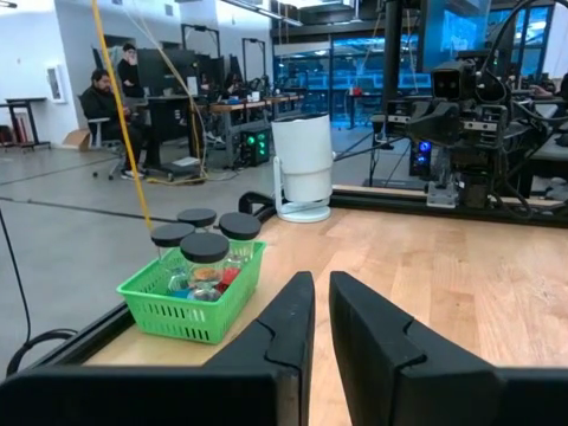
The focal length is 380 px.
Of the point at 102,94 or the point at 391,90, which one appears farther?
the point at 102,94

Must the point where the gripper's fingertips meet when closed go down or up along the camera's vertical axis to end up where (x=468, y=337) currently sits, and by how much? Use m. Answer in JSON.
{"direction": "down", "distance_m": 0.104}

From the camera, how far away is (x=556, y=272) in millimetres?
503

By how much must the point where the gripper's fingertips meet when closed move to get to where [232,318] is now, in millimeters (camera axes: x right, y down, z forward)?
(-65, 93, 298)

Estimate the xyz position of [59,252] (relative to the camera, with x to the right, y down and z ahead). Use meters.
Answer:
(-1.491, 0.263, 2.523)

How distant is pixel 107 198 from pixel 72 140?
2690 millimetres

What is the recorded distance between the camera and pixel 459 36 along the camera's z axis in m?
1.061

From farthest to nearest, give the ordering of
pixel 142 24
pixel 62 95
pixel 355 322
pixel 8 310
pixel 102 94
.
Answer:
pixel 62 95 → pixel 142 24 → pixel 102 94 → pixel 8 310 → pixel 355 322

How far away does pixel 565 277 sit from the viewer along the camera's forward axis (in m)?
0.489

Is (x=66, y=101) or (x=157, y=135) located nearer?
(x=157, y=135)

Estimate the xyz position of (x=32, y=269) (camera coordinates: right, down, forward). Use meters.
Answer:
(-1.535, 0.343, 2.309)

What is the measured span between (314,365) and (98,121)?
4609mm

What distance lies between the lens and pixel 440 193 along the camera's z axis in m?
0.767

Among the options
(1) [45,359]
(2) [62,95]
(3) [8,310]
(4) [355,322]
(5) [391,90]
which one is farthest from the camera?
(2) [62,95]

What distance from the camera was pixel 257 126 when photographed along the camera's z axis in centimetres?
479.6

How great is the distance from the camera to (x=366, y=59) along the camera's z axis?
4807 millimetres

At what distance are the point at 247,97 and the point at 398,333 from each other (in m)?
5.135

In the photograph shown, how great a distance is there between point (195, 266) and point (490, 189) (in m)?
0.571

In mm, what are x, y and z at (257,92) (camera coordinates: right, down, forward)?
(-352, -1578, 5053)

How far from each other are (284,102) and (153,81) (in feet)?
5.775

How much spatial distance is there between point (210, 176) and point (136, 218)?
1.235 metres

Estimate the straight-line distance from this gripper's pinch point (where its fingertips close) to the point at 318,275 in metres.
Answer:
0.409

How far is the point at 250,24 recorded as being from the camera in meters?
5.173

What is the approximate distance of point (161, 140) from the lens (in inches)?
168.82

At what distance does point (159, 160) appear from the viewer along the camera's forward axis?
4.343m

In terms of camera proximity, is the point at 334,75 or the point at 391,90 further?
the point at 334,75

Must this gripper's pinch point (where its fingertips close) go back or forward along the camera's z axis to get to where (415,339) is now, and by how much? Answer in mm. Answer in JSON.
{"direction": "back", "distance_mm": 43}
